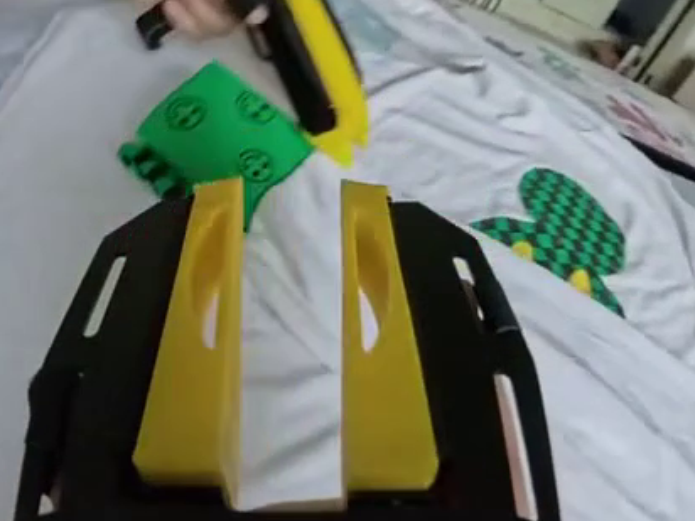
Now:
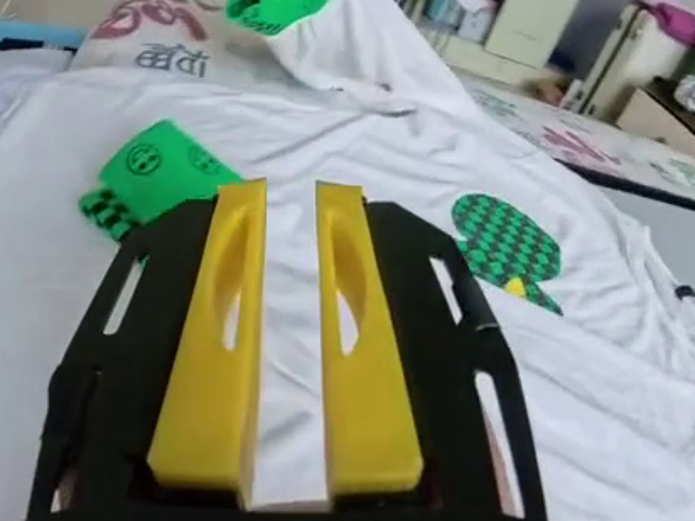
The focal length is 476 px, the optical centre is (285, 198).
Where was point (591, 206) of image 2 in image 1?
[657, 193]
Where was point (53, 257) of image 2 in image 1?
[80, 215]
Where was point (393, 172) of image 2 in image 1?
[459, 136]
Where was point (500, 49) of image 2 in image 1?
[558, 4]
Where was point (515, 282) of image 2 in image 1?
[580, 274]
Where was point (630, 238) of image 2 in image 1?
[692, 234]
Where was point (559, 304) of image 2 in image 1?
[621, 303]
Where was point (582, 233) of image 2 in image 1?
[647, 223]
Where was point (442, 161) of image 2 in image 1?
[510, 127]
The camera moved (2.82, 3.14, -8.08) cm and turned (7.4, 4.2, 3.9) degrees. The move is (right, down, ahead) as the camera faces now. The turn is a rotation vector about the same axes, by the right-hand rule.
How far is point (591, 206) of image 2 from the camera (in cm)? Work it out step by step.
Same point in image 1: (657, 193)
Lens distortion: too large to triangulate
Depth by eye ≈ 105.5 cm
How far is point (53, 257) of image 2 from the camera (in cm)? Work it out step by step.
Same point in image 1: (80, 215)
Lens distortion: too large to triangulate
Depth by eye ≈ 56.7 cm
